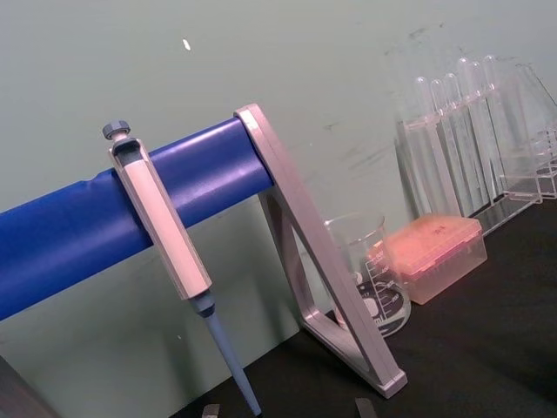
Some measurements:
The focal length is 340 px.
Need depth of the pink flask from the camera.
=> I can't find the pink flask in this picture.
Distance of the flask from camera < 0.2 meters? True or false?
=> False.
What depth does the camera see the spot at pixel (x=52, y=204) at?
=> Around 0.241 meters.
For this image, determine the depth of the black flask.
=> I can't see the black flask here.
